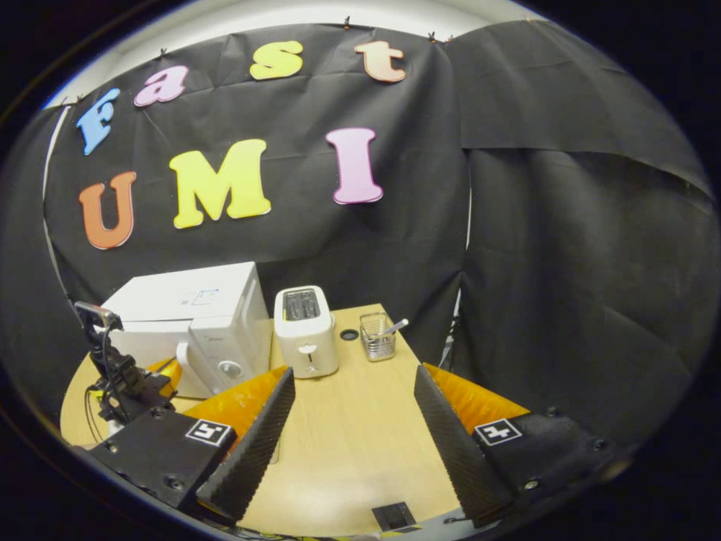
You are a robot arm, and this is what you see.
which one is more distant the point at [458, 111] or the point at [413, 377]
=> the point at [458, 111]
which one is more distant the wooden table at [351, 439] or the point at [324, 372]
=> the point at [324, 372]
which one is more distant the cream-white toaster at [306, 331] or the point at [259, 189]
=> the point at [259, 189]
which one is more distant the point at [477, 437] or the point at [263, 214]
=> the point at [263, 214]
